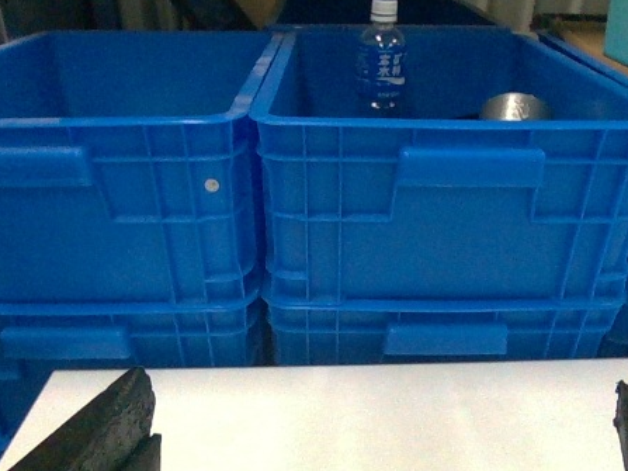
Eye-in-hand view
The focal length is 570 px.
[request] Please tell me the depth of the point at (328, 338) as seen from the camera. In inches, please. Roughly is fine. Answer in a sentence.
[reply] From where the picture was taken, the point at (328, 338) is about 19 in away.
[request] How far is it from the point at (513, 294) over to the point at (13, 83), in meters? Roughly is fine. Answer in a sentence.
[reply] The point at (13, 83) lies at a distance from the point at (513, 294) of about 0.58 m.
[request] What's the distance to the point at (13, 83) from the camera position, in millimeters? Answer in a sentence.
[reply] In this image, the depth of the point at (13, 83) is roughly 659 mm.
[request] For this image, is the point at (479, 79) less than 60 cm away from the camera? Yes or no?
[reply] no
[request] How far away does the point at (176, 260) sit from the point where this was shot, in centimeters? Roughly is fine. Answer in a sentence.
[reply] The camera sees the point at (176, 260) at a depth of 45 cm.
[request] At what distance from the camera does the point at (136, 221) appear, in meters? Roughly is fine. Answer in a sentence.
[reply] Seen from the camera, the point at (136, 221) lies at a depth of 0.43 m.
